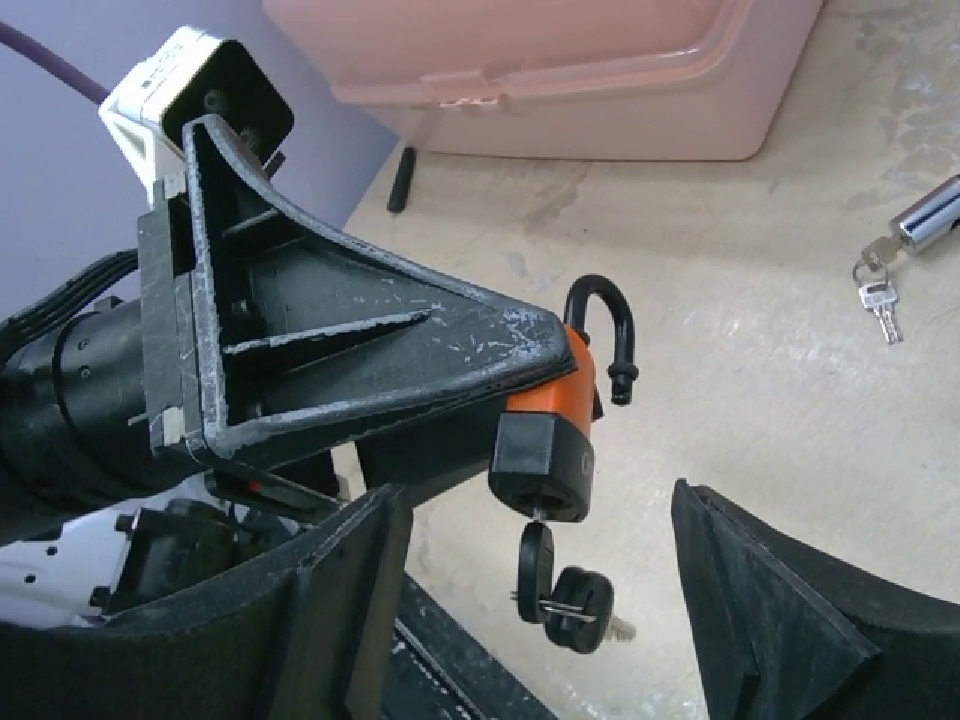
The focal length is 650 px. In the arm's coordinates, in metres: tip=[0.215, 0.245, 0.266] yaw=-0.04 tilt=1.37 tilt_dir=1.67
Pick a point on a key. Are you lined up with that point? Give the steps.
Key: at (881, 299)
Spot straight below the gripper: (547, 486)
Gap right in the image ≈ 0.072 m
Gap up in the image ≈ 0.169 m
Image right, in the arm's axes = (cos(yaw), sin(yaw)) = (cos(-0.04), sin(-0.04)) = (0.999, -0.040)
Image up, in the arm's axes = (-sin(yaw), cos(yaw)) = (0.040, 0.999)
Move = gap right × image right + gap up × image up = 0.072 × (0.999, -0.040) + 0.169 × (0.040, 0.999) = (0.079, 0.166) m
Goal = tip + move = (0.215, 0.245) + (0.079, 0.166) = (0.294, 0.411) m
Length of the move = √(0.079² + 0.166²) = 0.184 m
Lined up (within 0.02 m)? 0.184 ≥ 0.02, so no
